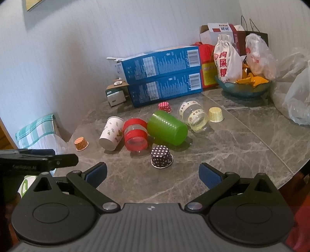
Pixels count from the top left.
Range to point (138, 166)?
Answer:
Around 319 millimeters.
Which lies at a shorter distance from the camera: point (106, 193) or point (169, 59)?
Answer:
Point (106, 193).
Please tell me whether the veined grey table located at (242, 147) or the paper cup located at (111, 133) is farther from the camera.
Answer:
The paper cup.
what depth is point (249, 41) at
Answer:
Around 339 millimeters.
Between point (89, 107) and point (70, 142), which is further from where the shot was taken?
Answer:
Point (89, 107).
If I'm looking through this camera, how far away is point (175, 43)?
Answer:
Around 709 millimeters.
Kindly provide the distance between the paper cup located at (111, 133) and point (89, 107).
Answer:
Around 547 millimeters.
